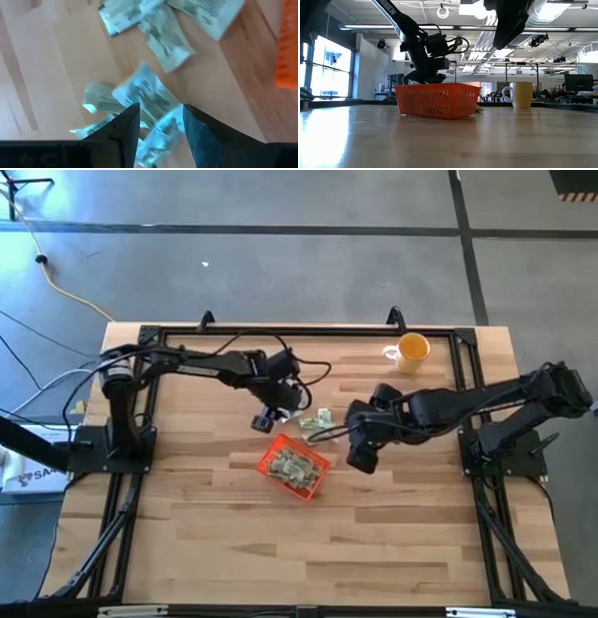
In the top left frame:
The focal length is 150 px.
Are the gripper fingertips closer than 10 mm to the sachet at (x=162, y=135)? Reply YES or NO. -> NO.
